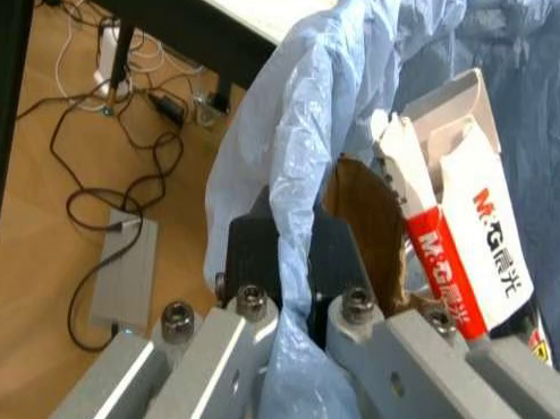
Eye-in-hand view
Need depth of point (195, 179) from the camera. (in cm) It's 125.2 cm away.
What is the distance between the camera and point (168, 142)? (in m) The depth is 1.280 m.
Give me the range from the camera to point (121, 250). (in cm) Around 93.8 cm.
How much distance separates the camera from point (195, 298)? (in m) 1.018 m from the camera.
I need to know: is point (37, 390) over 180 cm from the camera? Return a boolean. False
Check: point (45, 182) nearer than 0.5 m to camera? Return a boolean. False
